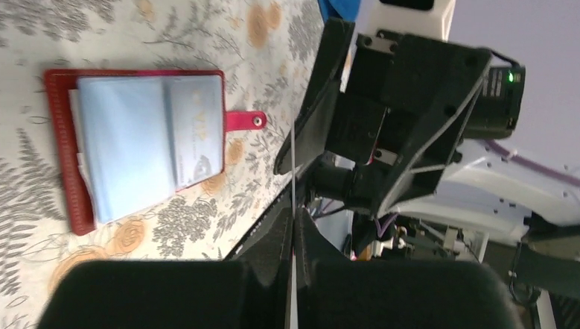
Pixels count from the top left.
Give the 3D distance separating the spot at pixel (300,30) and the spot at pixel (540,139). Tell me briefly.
About 0.574 metres.
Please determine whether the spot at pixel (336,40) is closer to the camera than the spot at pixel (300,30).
Yes.
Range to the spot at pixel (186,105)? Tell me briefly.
0.268 metres or so.
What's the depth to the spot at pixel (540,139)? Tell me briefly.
0.661 metres from the camera.
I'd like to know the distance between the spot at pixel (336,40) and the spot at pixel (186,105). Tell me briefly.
Straight line: 0.131 metres.
